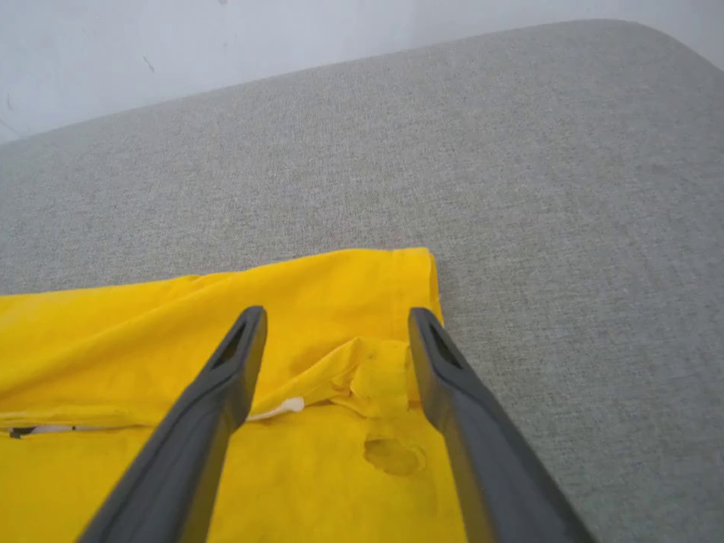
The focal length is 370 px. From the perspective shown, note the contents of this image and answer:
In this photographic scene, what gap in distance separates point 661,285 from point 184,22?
533mm

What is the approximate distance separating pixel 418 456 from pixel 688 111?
28.5 centimetres

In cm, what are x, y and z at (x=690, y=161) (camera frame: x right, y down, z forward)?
(19.2, -6.5, 22.1)

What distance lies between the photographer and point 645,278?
0.586ft

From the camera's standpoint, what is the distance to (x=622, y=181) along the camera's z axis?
0.701ft

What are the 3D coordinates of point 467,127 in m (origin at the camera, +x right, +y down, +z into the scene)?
(0.072, -0.099, 0.257)

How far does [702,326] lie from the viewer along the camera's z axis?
0.541ft

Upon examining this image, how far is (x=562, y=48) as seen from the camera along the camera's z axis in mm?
324

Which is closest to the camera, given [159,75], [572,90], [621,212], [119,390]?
[119,390]

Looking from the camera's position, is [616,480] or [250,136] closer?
[616,480]

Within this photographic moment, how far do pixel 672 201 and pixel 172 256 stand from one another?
0.282 m

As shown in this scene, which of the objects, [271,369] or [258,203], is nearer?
[271,369]

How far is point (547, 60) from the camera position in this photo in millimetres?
308

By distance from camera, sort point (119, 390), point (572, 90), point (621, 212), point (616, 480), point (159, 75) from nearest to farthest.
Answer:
1. point (616, 480)
2. point (119, 390)
3. point (621, 212)
4. point (572, 90)
5. point (159, 75)

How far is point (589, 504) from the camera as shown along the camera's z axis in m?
0.138

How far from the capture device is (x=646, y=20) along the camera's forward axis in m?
0.458

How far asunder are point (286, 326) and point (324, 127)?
17.6cm

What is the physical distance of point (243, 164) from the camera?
263mm

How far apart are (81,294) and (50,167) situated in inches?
8.01

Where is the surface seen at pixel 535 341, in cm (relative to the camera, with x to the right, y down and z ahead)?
(7.6, 3.1, 16.8)

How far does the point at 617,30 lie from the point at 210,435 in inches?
18.11

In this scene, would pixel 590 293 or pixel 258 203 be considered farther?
pixel 258 203

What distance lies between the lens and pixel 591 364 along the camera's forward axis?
160mm
